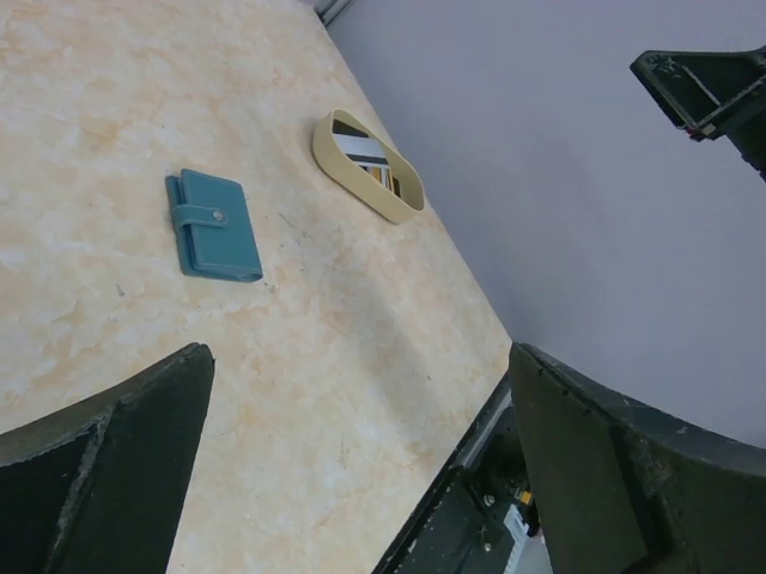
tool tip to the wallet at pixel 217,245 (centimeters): 34.3
